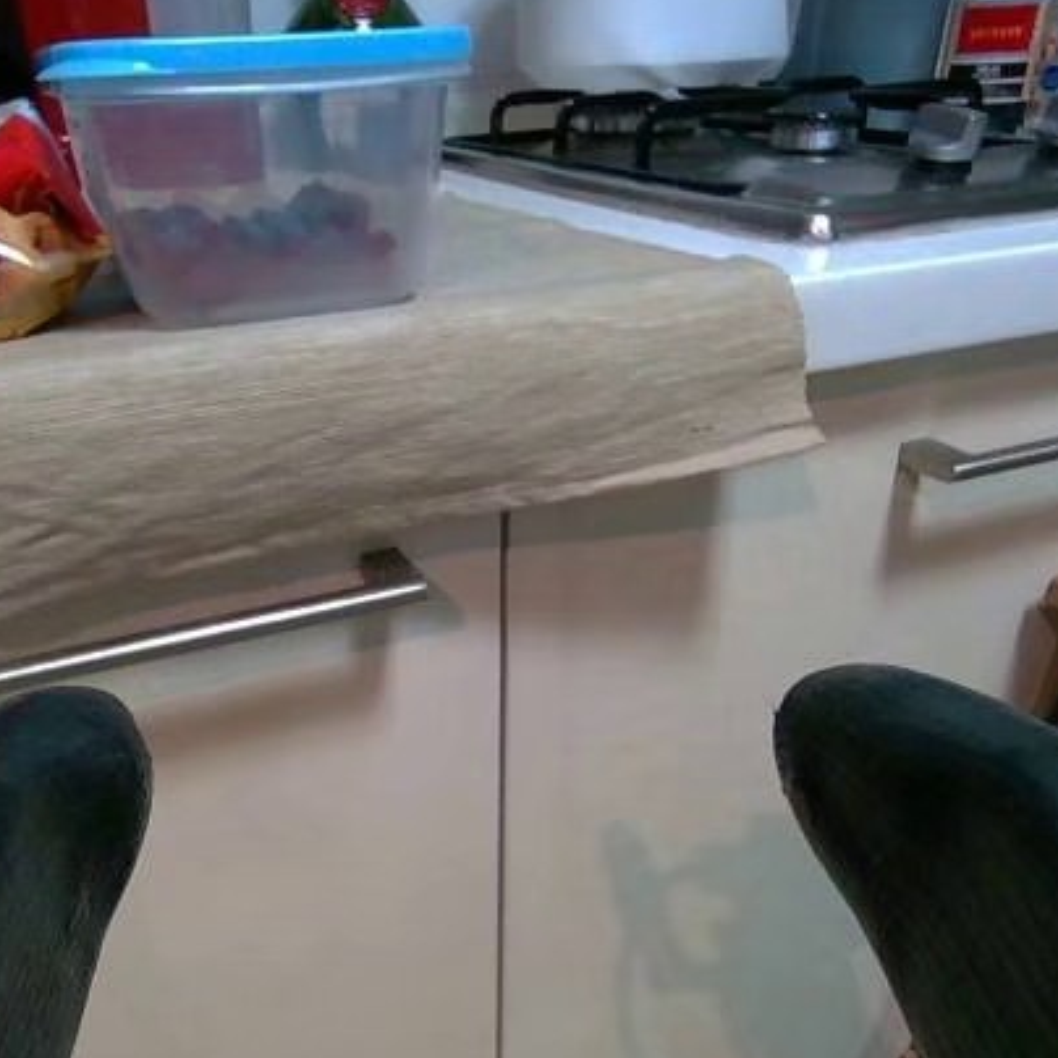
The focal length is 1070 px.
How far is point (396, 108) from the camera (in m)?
0.33
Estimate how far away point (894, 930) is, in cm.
8.6
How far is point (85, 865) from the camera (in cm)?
8.7
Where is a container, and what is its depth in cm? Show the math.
Position in the image: (276, 216)
Opposite edges: (87, 186), (435, 171)
Span in pixels = sqrt((435 - 87)^2 + (186 - 171)^2) = 348 px
Real span ≈ 11.0 cm
Depth = focal length * real span / span in pixels = 1070 * 11.0 / 348 = 33.8 cm
